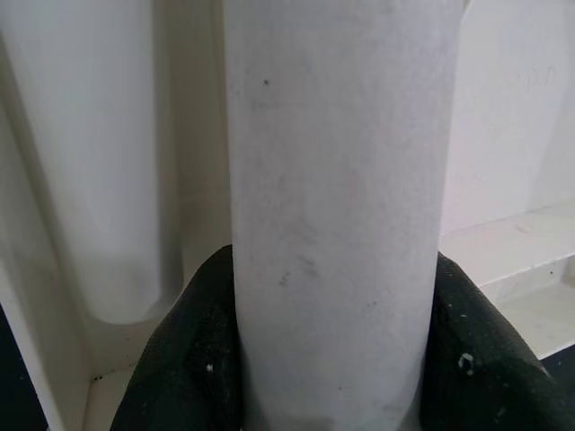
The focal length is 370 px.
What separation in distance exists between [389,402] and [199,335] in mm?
34

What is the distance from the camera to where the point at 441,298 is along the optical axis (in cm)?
6.6

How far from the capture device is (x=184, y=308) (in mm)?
66

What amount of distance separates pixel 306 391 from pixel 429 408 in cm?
2.3

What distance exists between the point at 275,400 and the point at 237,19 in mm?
63

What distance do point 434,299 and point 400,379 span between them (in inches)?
0.61

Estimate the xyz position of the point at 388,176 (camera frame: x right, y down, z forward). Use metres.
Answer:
(0.015, -0.005, 0.054)

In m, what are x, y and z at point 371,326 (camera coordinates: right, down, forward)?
(0.013, 0.018, 0.058)

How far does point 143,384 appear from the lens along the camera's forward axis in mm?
56

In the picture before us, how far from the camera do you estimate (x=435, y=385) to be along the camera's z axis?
0.06m

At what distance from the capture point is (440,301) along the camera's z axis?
0.07m

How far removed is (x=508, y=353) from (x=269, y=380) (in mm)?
39

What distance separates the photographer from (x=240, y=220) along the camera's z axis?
0.06m

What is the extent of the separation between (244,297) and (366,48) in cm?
4.4

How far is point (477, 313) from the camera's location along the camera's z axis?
6.2cm

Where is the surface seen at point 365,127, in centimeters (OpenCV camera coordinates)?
(1.1, -1.2, 5.2)

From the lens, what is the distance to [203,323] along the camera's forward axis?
0.06 m

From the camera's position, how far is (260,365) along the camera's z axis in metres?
0.06
